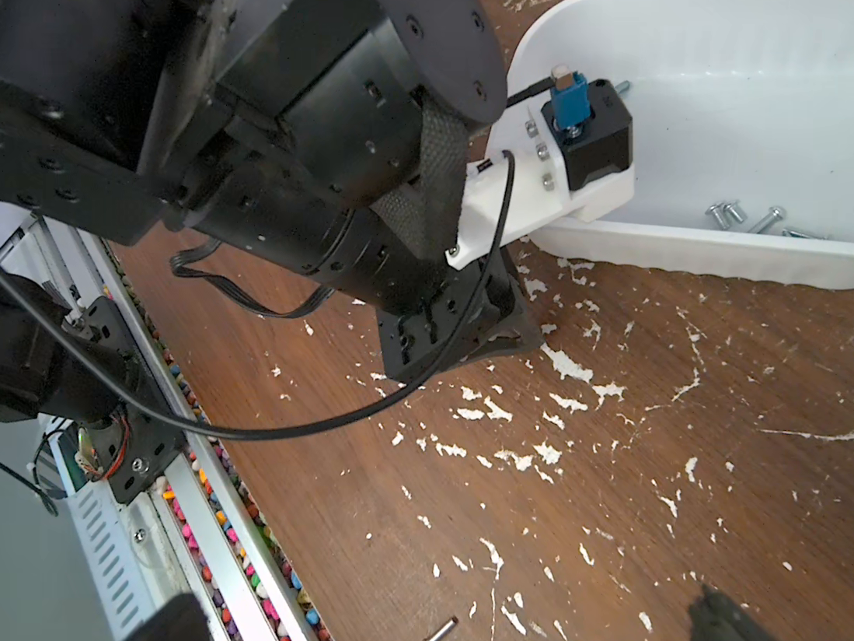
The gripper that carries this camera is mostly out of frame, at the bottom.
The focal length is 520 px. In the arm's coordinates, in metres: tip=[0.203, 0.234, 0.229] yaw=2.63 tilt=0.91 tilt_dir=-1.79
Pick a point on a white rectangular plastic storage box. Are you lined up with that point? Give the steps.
White rectangular plastic storage box: pixel (820, 95)
Where the gripper would land if lowered vertically: (587, 587)
Error right in the picture ≈ 0.168 m
Error up in the picture ≈ 0.263 m
Picture right, in the arm's axes = (cos(yaw), sin(yaw)) = (cos(2.63), sin(2.63)) = (-0.872, 0.490)
Picture up, in the arm's axes = (-sin(yaw), cos(yaw)) = (-0.490, -0.872)
Move = error right * picture right + error up * picture up = 0.168 * (-0.872, 0.490) + 0.263 * (-0.490, -0.872) = (-0.275, -0.147) m
New position = tip + move = (0.203, 0.234) + (-0.275, -0.147) = (-0.072, 0.087) m
Length of the move = sqrt((-0.275)^2 + (-0.147)^2) = 0.312 m
Lined up (within 0.02 m)? 0.312 >= 0.02, so no
